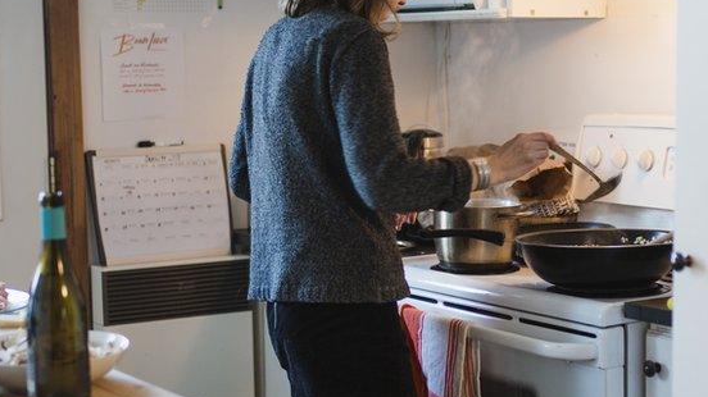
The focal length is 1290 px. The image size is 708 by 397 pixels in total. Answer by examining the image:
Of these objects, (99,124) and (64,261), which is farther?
(99,124)

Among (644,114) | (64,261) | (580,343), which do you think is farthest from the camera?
(644,114)

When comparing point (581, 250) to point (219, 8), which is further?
point (219, 8)

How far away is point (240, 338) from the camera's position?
370cm

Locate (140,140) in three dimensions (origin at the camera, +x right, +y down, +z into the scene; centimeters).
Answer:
(-59, -16, 362)

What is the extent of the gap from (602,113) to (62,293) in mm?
2144

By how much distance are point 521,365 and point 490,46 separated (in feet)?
4.46

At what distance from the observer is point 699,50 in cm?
226

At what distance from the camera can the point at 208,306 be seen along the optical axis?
3.65 meters

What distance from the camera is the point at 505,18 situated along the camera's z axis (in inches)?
137

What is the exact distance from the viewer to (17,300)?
2389 mm

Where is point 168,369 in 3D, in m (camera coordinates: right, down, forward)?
(-0.51, 0.47, 3.61)

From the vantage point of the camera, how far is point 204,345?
12.0ft

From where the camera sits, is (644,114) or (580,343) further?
(644,114)

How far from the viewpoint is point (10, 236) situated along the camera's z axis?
3.47 m

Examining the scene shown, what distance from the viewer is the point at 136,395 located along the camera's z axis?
6.02 feet

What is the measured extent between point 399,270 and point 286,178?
269 mm

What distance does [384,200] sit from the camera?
2169 mm

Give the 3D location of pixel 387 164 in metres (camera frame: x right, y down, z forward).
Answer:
(0.06, -0.06, 2.15)

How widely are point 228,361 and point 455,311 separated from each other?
925 millimetres

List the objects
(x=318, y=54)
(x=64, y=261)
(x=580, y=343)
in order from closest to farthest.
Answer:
(x=64, y=261)
(x=318, y=54)
(x=580, y=343)

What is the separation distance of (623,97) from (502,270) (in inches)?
26.0

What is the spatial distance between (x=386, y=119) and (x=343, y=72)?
0.11 m
